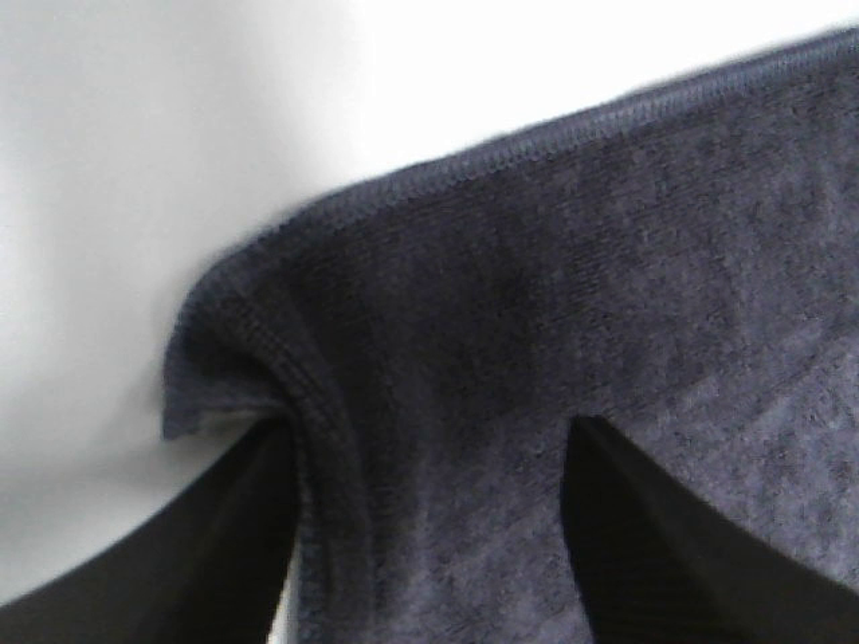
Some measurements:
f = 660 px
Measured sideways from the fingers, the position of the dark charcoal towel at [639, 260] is 4.8 cm to the right.
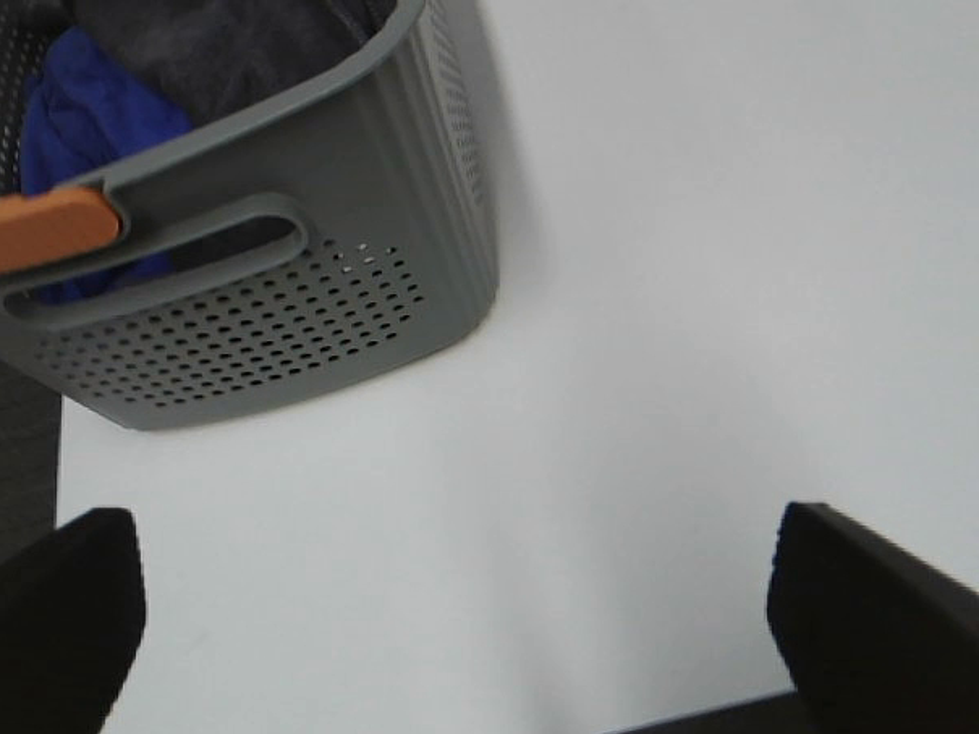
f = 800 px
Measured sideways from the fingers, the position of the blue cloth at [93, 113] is 19.0 cm to the left.
